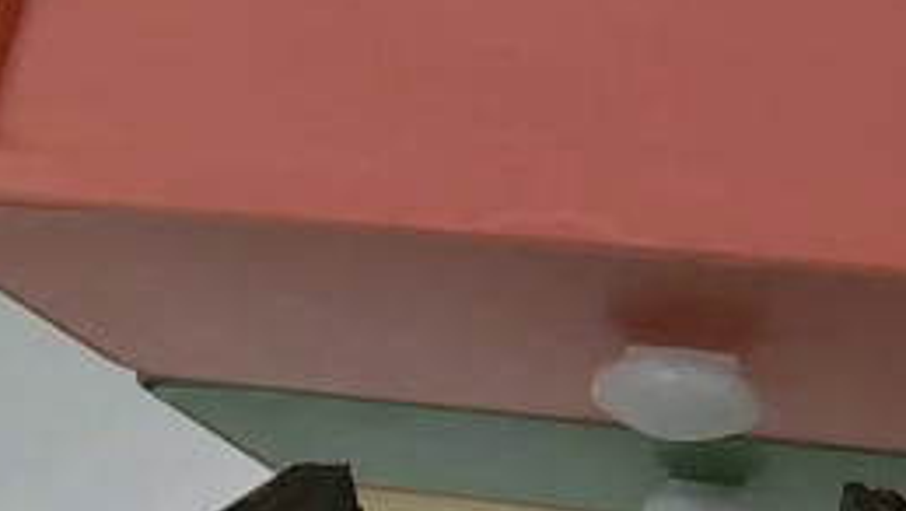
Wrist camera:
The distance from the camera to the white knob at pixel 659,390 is 16.9cm.
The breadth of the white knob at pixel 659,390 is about 2.1cm.
